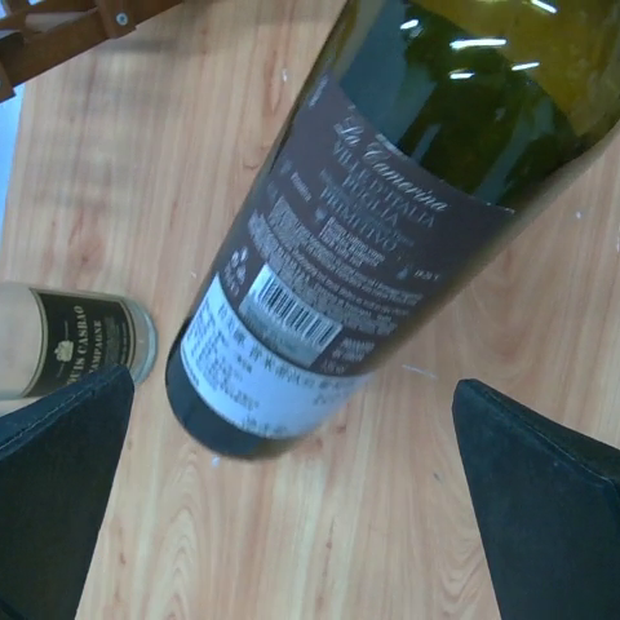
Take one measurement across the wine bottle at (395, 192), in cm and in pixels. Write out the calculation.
Physical span ~ 6.6 cm
Edges: (298, 95), (477, 273)
Span in pixels = sqrt((477 - 298)**2 + (273 - 95)**2) = 252 px
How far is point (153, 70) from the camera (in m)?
0.488
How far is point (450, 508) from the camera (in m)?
0.323
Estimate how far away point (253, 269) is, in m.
0.165
